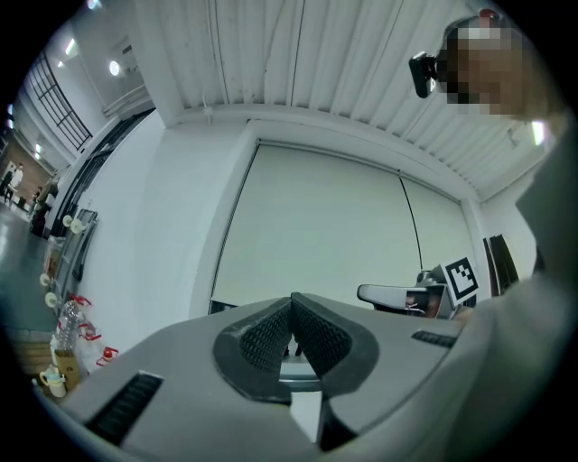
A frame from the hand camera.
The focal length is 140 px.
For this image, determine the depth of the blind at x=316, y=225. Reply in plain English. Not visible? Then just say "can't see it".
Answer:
94.8cm from the camera.
